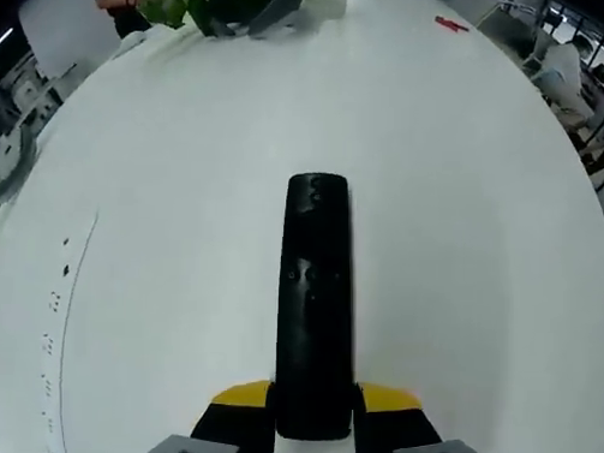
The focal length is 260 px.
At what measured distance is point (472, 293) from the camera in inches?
5.30

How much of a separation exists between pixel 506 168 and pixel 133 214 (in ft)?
1.117

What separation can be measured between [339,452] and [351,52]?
41.1cm

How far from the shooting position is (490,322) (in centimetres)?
12.4

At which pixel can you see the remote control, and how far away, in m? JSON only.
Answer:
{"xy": [316, 304], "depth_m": 0.114}

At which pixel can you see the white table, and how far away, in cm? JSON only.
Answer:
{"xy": [460, 225], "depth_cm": 15.7}

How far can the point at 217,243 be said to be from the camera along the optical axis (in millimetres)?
164

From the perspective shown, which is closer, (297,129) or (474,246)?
(474,246)

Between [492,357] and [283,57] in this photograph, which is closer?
[492,357]

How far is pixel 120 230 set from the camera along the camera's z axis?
179 mm

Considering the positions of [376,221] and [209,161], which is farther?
[209,161]

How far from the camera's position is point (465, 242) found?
0.151 metres

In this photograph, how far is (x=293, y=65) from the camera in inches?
10.54

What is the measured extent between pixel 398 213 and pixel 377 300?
2.46 inches

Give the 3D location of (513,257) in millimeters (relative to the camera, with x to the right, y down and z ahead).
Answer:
(159, 19, 142)

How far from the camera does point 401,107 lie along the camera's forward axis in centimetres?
21.9

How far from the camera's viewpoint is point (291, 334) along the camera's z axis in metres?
0.109

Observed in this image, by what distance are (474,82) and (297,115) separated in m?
0.271

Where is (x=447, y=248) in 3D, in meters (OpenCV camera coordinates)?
(0.097, 0.013, 0.150)
